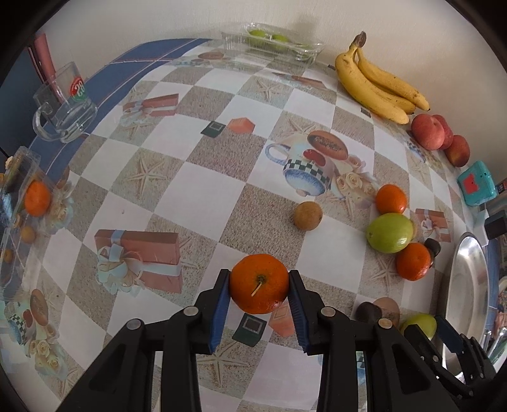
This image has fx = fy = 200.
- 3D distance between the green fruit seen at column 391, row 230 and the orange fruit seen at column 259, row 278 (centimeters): 12.6
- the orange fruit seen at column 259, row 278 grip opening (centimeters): 3.3
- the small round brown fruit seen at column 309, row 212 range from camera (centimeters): 15.0
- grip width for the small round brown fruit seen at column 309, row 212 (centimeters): 2.4
